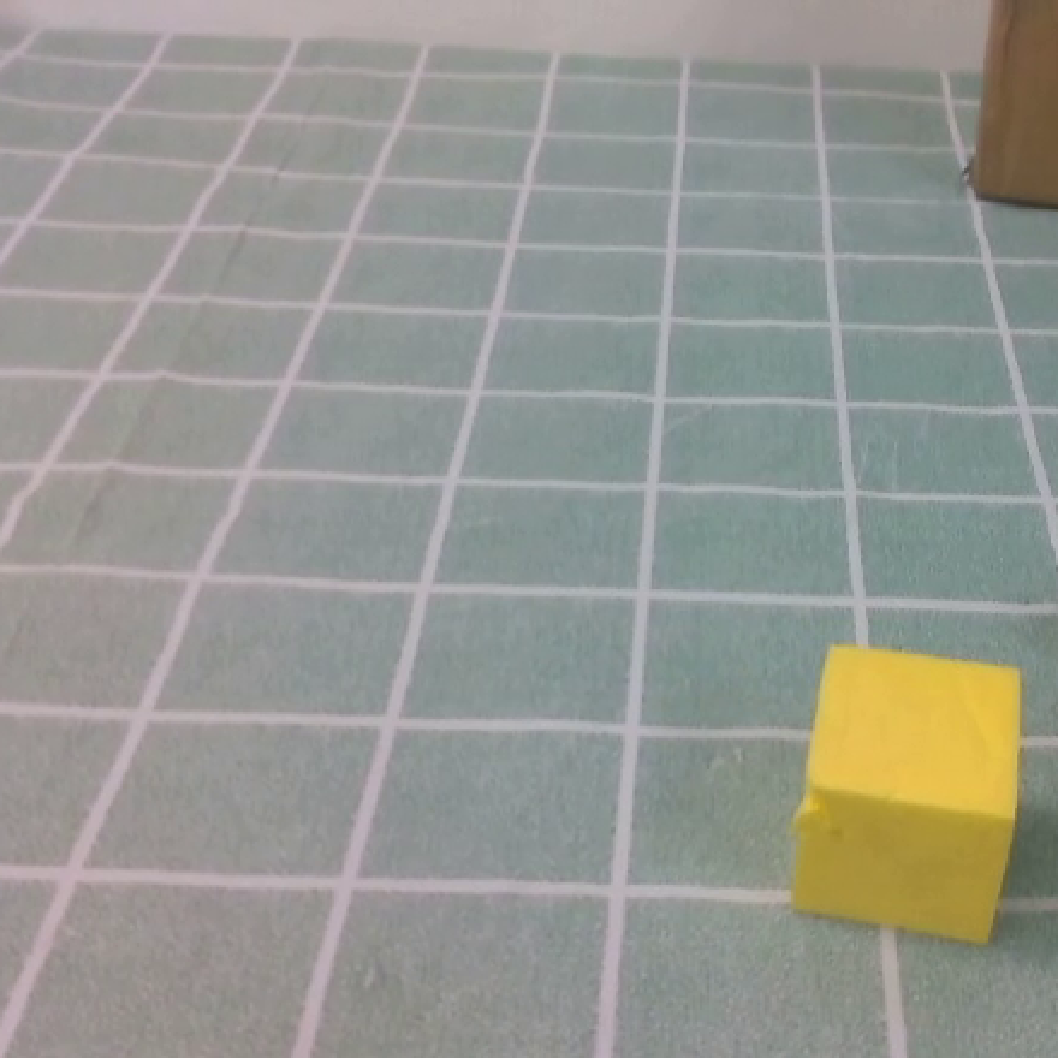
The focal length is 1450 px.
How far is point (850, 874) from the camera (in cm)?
25.1
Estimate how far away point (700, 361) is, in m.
0.399
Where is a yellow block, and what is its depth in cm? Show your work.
Pixel: (907, 782)
Edges: (887, 927), (932, 657)
Apparent size = √((932 − 887)² + (927 − 657)²) = 274 px
Real size ≈ 4.8 cm
Depth = focal length × real size ÷ apparent size = 1450 × 4.8 ÷ 274 = 25.4 cm
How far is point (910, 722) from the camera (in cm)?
24.9
